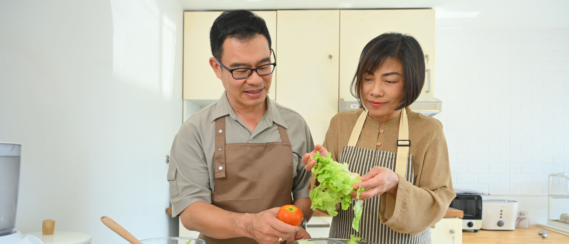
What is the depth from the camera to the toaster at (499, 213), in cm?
319.9
